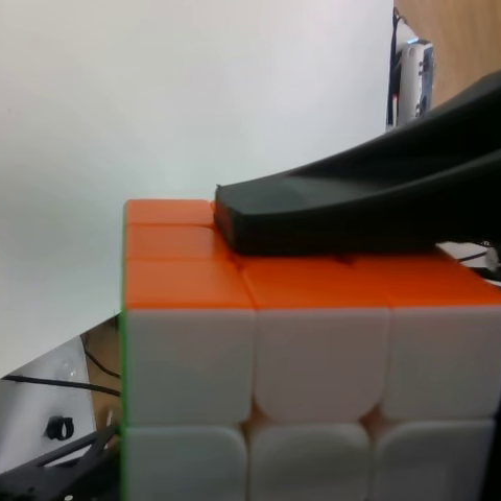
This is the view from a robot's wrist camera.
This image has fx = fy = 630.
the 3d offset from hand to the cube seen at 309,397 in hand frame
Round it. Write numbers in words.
One centimetre right / two centimetres up / three centimetres back.

